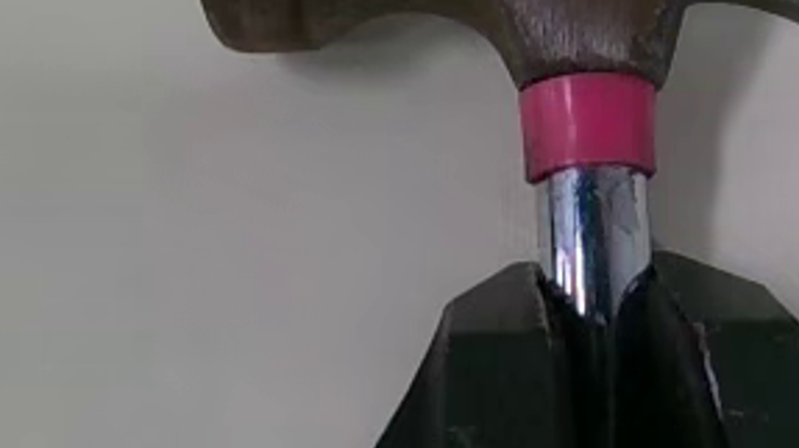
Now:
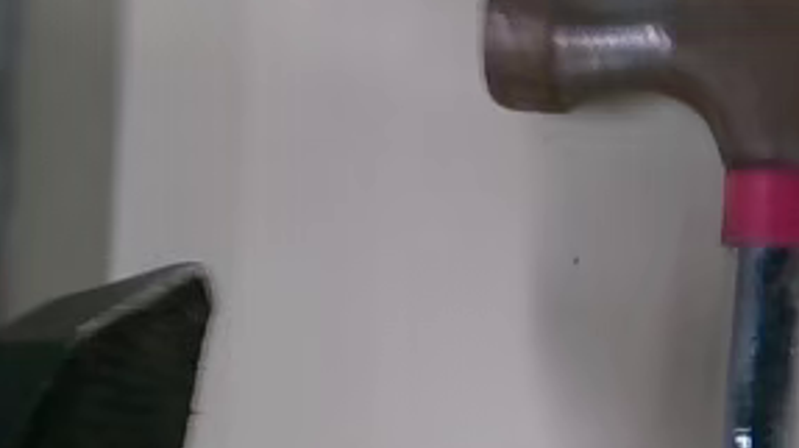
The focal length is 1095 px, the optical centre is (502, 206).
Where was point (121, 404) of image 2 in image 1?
on the gripper
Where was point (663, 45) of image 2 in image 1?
moved
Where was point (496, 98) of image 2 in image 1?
moved
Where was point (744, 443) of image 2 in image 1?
moved
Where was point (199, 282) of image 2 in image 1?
on the gripper
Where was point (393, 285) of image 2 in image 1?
out of view
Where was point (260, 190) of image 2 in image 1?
out of view
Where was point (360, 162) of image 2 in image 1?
out of view
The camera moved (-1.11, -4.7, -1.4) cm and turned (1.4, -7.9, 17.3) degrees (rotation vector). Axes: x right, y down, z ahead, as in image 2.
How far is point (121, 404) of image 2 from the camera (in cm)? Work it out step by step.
Match in image 1: it moves with the camera, so can't triangulate
Depth ≈ 7.8 cm
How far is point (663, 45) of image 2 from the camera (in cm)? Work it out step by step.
Match in image 1: it moved, so can't triangulate
Depth ≈ 12.2 cm
